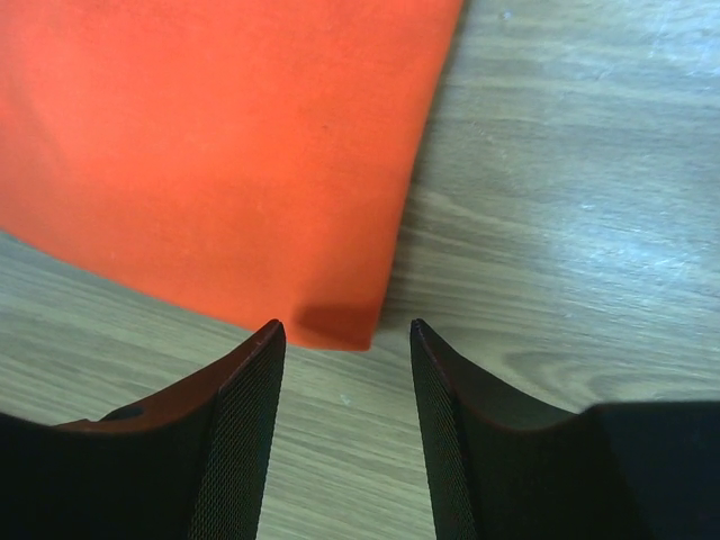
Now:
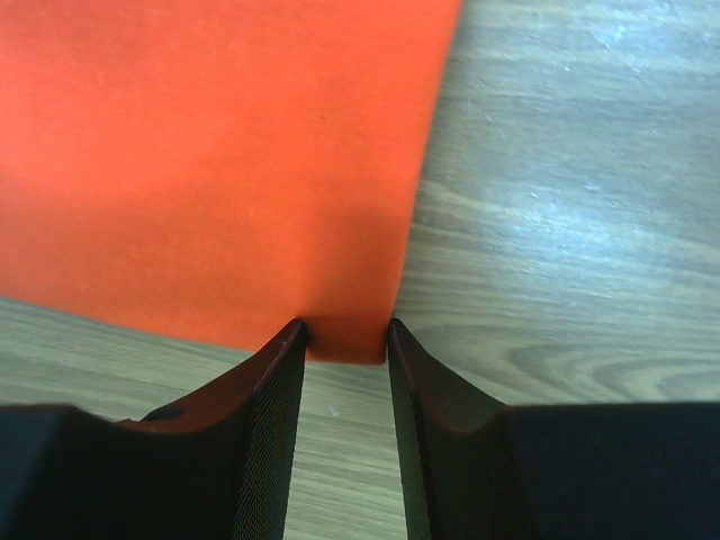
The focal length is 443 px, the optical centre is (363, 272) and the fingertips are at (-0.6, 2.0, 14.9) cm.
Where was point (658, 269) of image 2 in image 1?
[651, 287]
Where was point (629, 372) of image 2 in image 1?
[622, 385]
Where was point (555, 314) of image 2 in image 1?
[551, 323]
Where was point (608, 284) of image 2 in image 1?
[602, 298]
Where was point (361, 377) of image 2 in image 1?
[369, 369]
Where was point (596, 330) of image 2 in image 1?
[591, 341]
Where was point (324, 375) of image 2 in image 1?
[337, 364]
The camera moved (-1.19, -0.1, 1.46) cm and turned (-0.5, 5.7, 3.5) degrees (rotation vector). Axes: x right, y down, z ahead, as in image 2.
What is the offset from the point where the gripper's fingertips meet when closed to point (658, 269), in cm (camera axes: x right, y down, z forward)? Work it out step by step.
Match in image 1: (651, 287)
Lens distortion: small
Without the rotation = (651, 287) rotated by (0.5, -5.7, -3.5) degrees = (592, 267)
Disparity in x = 592 - 658 = -66 px
Pixels from centre = 592 - 363 = 229 px
Depth = (focal length × move right - pixels from centre × move ahead) / disparity = (443 × (-1.19) - 229 × 1.46) / (-66) = (-527.17 - 334.34) / (-66) = -861.51 / (-66) = 13.1 cm
Right of the camera = (x - centre x) × depth / focal length = (658 - 363) × 13.1 / 443 = 8.7 cm
Down from the camera = (y - centre y) × depth / focal length = (269 - 272) × 13.1 / 443 = -0.1 cm
Offset = (right, down, depth) - fingertips = (8.7, -0.1, 13.1) - (-0.6, 2.0, 14.9) = (9.3, -2.1, -1.8) cm
Between the fingers? no
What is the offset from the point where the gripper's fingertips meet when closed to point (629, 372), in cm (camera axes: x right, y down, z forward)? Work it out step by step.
Match in image 1: (622, 385)
Lens distortion: small
Without the rotation = (622, 385) rotated by (0.5, -5.7, -3.5) degrees = (571, 361)
Disparity in x = 571 - 629 = -58 px
Pixels from centre = 571 - 363 = 208 px
Depth = (focal length × move right - pixels from centre × move ahead) / disparity = (443 × (-1.19) - 208 × 1.46) / (-58) = (-527.17 - 303.68) / (-58) = -830.85 / (-58) = 14.3 cm
Right of the camera = (x - centre x) × depth / focal length = (629 - 363) × 14.3 / 443 = 8.6 cm
Down from the camera = (y - centre y) × depth / focal length = (372 - 272) × 14.3 / 443 = 3.2 cm
Offset = (right, down, depth) - fingertips = (8.6, 3.2, 14.3) - (-0.6, 2.0, 14.9) = (9.2, 1.2, -0.6) cm
Between the fingers? no
